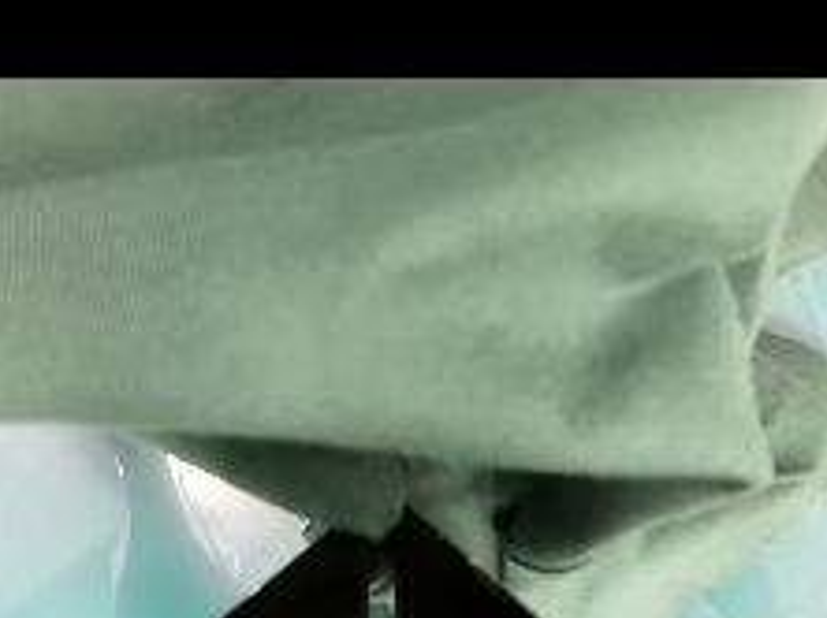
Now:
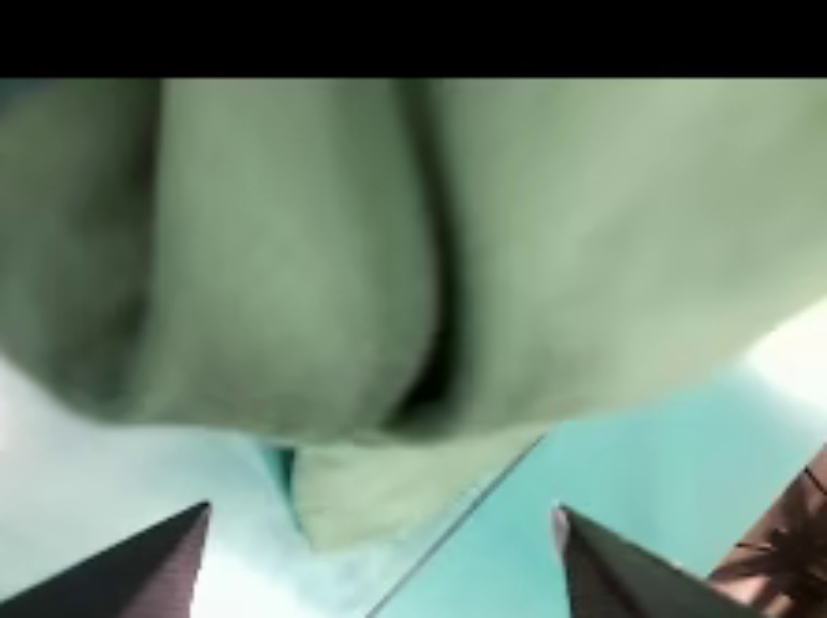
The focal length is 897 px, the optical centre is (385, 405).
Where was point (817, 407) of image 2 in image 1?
out of view
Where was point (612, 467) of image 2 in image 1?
out of view
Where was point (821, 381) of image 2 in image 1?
out of view
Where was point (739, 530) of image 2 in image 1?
out of view
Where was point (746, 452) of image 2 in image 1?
out of view
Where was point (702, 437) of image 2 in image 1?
out of view
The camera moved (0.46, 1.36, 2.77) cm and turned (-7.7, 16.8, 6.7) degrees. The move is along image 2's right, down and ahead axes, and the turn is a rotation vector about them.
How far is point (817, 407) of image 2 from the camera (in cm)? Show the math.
Match in image 1: out of view, so can't triangulate
Estimated depth ≈ 47.1 cm
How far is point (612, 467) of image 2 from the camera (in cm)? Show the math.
Match in image 1: out of view, so can't triangulate
Estimated depth ≈ 39.6 cm
